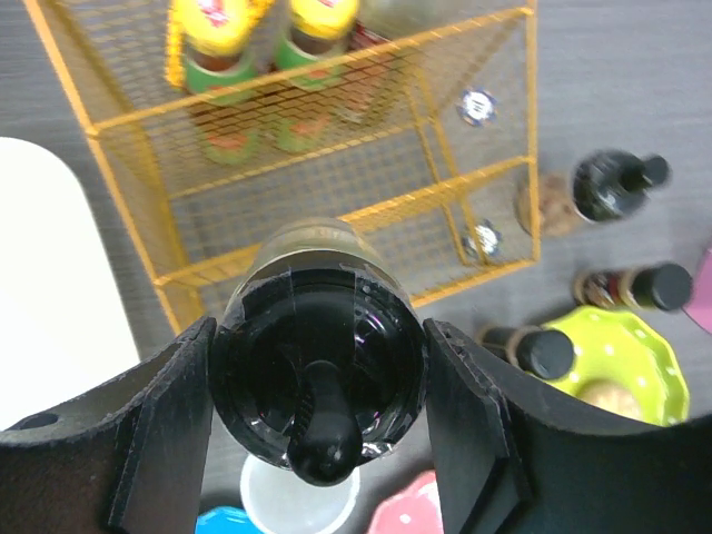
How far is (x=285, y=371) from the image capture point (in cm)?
12.3

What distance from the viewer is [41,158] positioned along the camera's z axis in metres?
0.335

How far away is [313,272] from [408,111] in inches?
14.91

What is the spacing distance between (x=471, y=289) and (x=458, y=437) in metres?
0.383

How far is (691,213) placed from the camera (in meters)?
0.532

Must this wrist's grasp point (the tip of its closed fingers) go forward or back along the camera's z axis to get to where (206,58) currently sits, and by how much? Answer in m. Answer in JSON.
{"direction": "forward", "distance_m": 0.085}

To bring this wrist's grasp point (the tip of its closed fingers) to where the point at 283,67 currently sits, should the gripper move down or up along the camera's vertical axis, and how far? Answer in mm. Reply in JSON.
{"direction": "up", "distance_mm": 133}

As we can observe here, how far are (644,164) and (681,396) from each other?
0.885ft

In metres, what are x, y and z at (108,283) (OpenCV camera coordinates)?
(-0.178, 0.012, 0.338)

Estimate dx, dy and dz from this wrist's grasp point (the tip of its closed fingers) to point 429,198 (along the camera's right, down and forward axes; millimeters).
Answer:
(62, -68, 202)

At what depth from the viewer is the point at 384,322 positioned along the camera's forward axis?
126 millimetres

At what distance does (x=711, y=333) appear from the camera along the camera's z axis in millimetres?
524

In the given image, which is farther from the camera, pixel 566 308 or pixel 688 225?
pixel 688 225

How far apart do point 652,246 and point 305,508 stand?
0.439 meters

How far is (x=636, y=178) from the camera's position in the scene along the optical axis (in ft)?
1.198

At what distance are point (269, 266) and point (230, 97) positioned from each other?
0.501 feet

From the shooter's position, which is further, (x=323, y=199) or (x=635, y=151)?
(x=635, y=151)

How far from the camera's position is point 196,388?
0.356ft

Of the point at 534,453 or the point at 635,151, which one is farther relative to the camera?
the point at 635,151

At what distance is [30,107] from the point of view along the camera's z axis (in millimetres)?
407

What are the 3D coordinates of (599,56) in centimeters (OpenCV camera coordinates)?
(26.0, -22.6, 52.1)

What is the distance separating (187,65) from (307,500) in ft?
1.009

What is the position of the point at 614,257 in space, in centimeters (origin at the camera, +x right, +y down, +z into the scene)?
(27.0, -1.0, 51.0)

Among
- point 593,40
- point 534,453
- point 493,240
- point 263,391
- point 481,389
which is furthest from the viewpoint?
point 593,40

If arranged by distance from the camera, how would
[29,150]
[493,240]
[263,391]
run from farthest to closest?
[493,240], [29,150], [263,391]

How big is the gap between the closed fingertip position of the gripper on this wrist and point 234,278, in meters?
0.298

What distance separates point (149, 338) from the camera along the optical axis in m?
0.415
